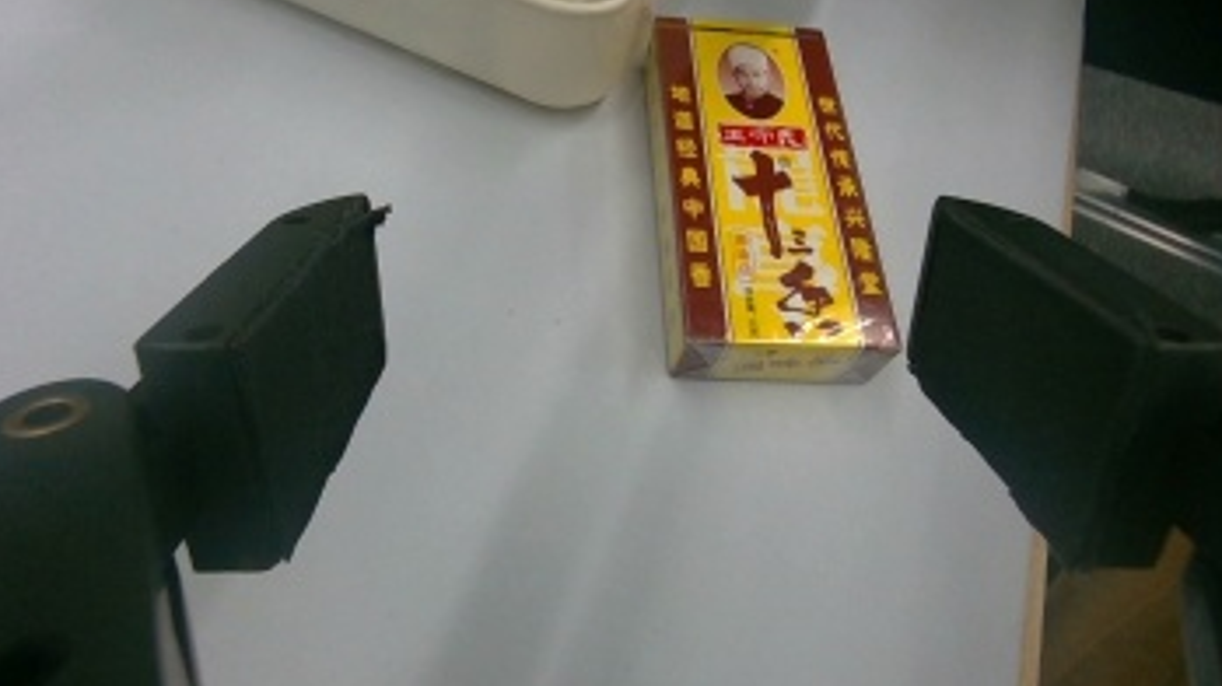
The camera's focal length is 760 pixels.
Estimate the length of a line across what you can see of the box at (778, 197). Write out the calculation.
Actual span: about 6.1 cm
Edges: (660, 206), (862, 192)
Apparent span = sqrt((862 - 660)^2 + (206 - 192)^2) = 202 px
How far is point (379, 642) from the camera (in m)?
0.168
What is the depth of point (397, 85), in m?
0.253
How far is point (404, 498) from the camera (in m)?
0.185
